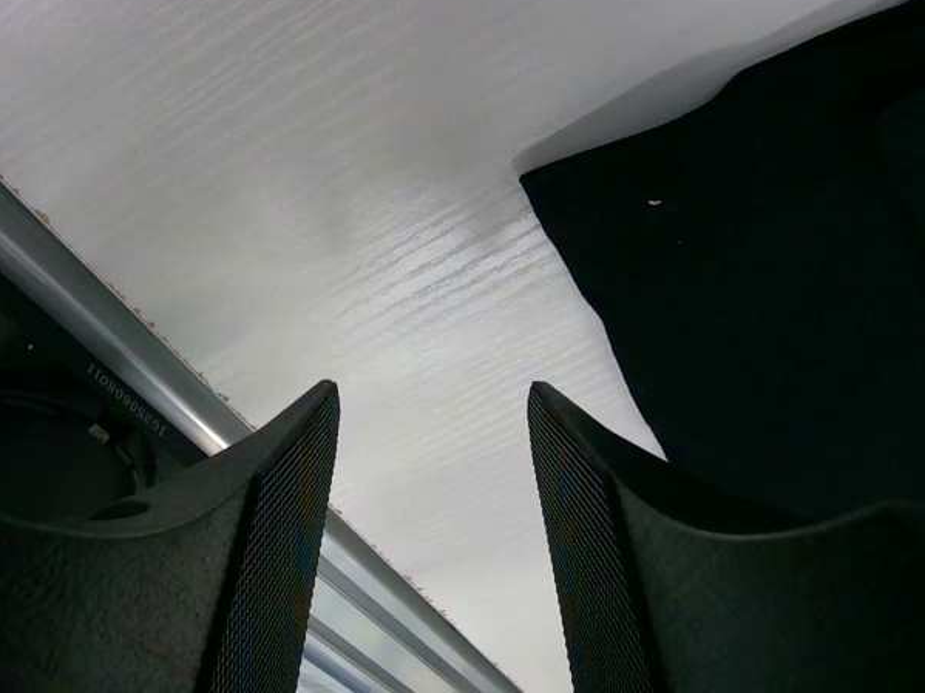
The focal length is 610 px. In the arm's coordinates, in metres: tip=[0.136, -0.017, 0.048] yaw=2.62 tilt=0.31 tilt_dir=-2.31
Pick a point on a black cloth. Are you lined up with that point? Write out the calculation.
Black cloth: at (746, 241)
Spot straight below the gripper: (422, 311)
Error right in the picture ≈ 0.091 m
Error up in the picture ≈ 0.024 m
Picture right, in the arm's axes = (cos(yaw), sin(yaw)) = (cos(2.62), sin(2.62)) = (-0.867, 0.498)
Picture up, in the arm's axes = (-sin(yaw), cos(yaw)) = (-0.498, -0.867)
Move = error right × picture right + error up × picture up = 0.091 × (-0.867, 0.498) + 0.024 × (-0.498, -0.867) = (-0.091, 0.025) m
Goal = tip + move = (0.136, -0.017) + (-0.091, 0.025) = (0.045, 0.008) m
Distance to move = √((-0.091)² + 0.025²) = 0.094 m
Lined up (within 0.02 m)? 0.094 ≥ 0.02, so no
